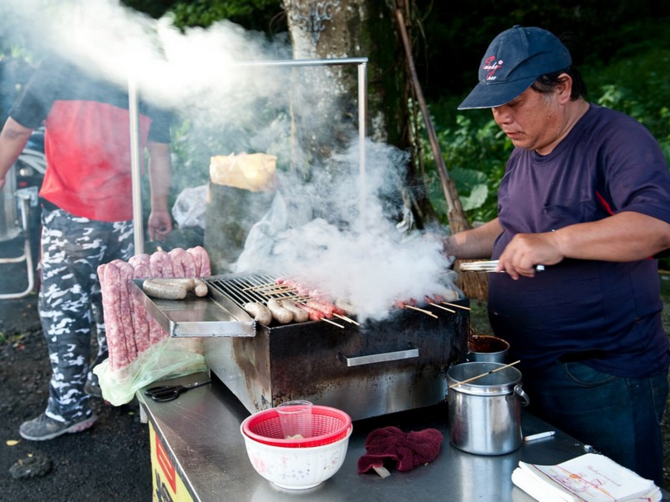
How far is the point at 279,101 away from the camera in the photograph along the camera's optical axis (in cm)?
907

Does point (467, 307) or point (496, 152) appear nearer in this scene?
point (467, 307)

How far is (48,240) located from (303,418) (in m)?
3.20

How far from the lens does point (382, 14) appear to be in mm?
5954

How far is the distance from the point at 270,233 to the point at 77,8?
210 centimetres

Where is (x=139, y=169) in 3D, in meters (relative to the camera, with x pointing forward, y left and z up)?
(3.99, 1.21, 0.50)

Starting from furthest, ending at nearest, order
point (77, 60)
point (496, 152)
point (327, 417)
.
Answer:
point (496, 152) > point (77, 60) > point (327, 417)

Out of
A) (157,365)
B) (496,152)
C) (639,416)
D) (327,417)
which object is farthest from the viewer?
(496,152)

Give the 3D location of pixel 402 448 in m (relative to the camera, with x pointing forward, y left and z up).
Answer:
(2.17, -0.23, -0.66)

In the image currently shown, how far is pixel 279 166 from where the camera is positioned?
7.82 metres

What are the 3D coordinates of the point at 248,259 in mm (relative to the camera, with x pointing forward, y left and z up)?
(4347, 578, -58)

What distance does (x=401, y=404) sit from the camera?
251cm

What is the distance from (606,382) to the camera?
2592 millimetres

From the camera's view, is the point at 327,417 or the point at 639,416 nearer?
the point at 327,417

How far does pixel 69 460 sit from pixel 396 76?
14.3 feet

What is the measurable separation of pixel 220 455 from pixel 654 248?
1700 mm

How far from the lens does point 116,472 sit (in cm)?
448

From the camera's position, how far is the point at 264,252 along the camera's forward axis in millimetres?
4417

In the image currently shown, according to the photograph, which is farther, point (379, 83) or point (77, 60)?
point (379, 83)

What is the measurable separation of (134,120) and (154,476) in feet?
6.71

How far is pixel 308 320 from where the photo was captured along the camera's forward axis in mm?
2377

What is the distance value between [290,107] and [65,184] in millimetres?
2492

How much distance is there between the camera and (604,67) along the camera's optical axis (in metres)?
12.6
